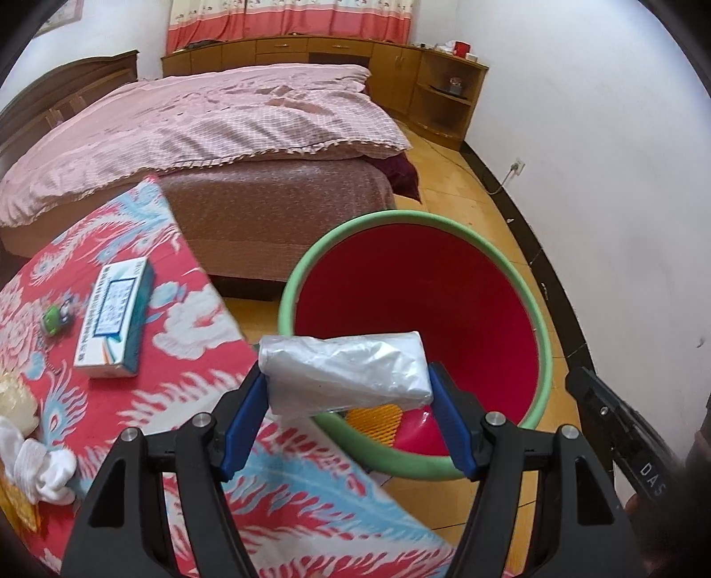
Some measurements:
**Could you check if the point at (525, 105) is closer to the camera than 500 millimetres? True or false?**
false

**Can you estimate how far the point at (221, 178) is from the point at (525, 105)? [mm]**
They're about 1578 millimetres apart.

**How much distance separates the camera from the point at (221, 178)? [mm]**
The depth is 479 millimetres.

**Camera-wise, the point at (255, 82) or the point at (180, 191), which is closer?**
The point at (180, 191) is the nearer one.

